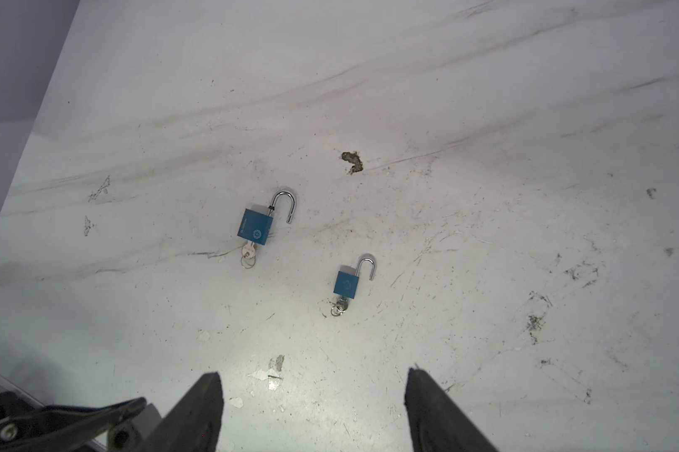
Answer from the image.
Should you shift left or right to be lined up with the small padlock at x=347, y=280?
Right
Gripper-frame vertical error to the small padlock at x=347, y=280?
Down 11.1 centimetres
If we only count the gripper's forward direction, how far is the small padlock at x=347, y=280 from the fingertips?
19.9 centimetres
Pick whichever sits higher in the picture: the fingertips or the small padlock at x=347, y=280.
The small padlock at x=347, y=280
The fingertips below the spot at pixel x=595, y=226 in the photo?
Yes
